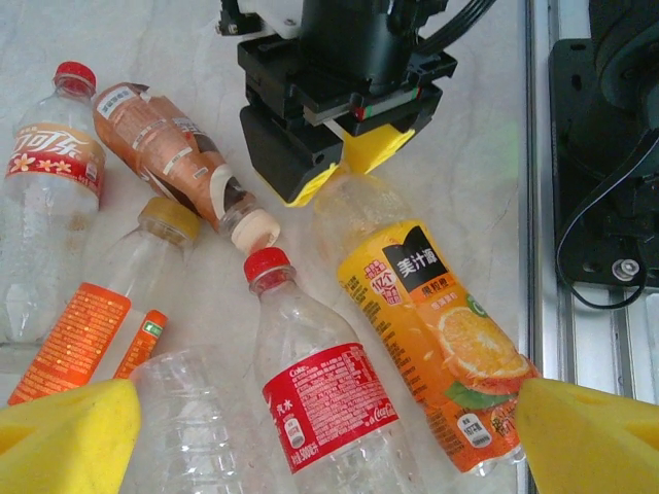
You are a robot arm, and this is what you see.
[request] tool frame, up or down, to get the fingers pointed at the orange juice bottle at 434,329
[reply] Down.
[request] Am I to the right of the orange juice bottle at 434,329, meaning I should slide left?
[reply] No.
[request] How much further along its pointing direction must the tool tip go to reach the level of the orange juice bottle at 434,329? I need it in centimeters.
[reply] 9.4 cm.
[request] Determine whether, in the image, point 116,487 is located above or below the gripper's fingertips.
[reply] Below.
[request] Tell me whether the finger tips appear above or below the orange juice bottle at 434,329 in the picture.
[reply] Below.
